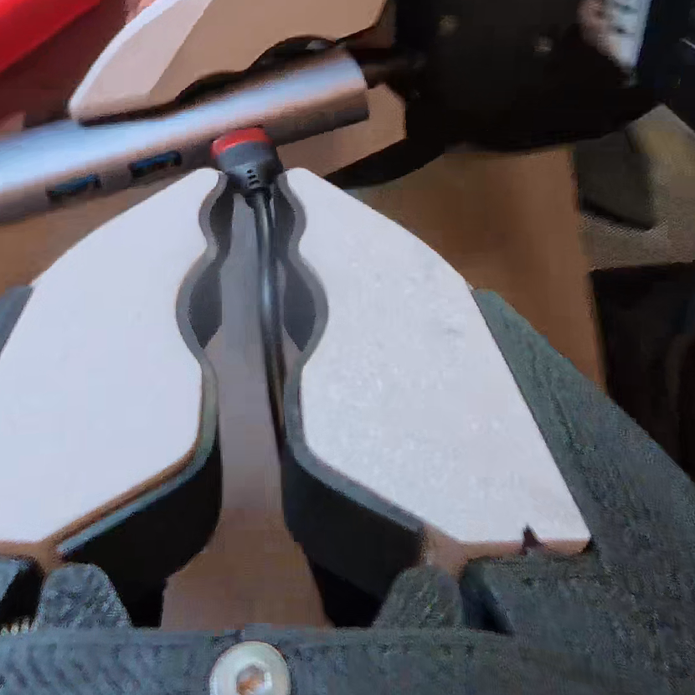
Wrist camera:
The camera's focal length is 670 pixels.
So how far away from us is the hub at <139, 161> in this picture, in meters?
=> 0.149
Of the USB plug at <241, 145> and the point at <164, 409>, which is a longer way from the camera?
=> USB plug at <241, 145>
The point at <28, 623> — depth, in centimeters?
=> 6.6
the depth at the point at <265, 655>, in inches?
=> 2.2
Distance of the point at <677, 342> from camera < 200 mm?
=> nope
